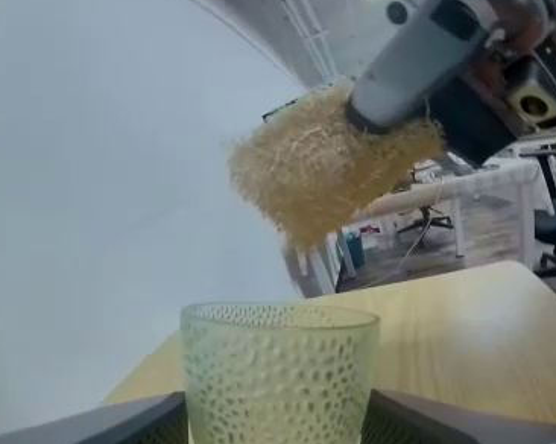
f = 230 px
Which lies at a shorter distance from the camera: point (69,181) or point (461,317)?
From the camera's viewpoint, the closer of point (69,181) and point (461,317) is point (461,317).
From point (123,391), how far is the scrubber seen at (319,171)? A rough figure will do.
The distance from point (123,391) to the scrubber seen at (319,171) is 41cm.
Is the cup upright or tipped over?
The cup is upright, with its rim facing up.
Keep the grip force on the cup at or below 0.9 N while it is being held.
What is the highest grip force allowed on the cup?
0.9 N
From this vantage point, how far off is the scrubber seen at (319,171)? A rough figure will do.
The range from the camera to the scrubber seen at (319,171) is 11cm.
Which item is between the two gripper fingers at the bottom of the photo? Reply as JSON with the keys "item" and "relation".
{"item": "pale green cup", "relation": "between the gripper fingers"}
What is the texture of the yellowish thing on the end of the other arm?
It looks shaggy and frayed, with many thin strands sticking out.
